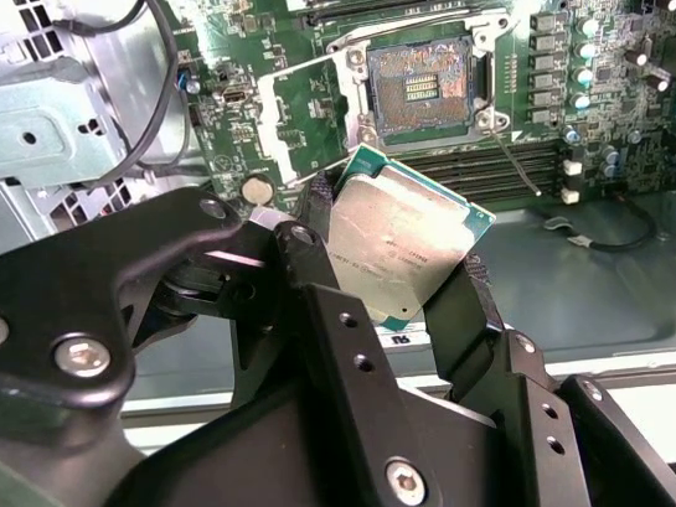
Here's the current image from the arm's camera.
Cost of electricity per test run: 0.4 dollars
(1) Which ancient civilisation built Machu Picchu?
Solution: The Inca
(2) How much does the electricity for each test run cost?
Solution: The electricity costs 0.4 dollars per test run.
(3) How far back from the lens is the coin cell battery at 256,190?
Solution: Around 32.9 cm.
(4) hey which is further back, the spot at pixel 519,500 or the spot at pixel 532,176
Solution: The spot at pixel 532,176.
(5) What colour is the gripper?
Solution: Black
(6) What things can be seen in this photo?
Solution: There is a black gripper, a processor chip, a circuit board with an empty socket, memory slots, a round coin cell, some cables and a metal case.
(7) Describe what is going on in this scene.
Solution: A black mechanical gripper is holding a processor between its fingers inside an open metal computer case. Behind it is a circuit board with an open, empty socket. A few dark cables run along the sides of the case.
